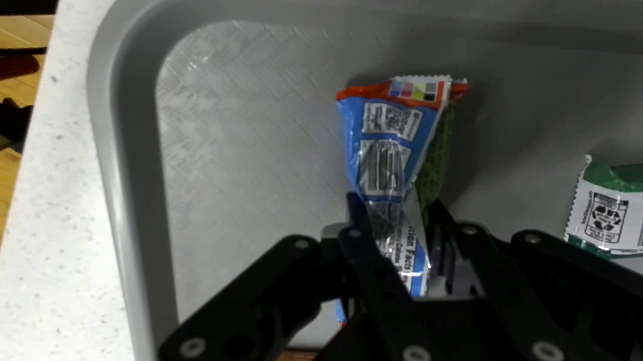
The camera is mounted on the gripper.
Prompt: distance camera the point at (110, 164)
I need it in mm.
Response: 153 mm

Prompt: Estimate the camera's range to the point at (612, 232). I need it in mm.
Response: 167 mm

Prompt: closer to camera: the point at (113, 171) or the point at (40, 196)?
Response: the point at (113, 171)

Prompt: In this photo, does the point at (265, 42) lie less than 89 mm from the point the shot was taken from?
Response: no

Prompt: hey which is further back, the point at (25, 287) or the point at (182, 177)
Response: the point at (25, 287)

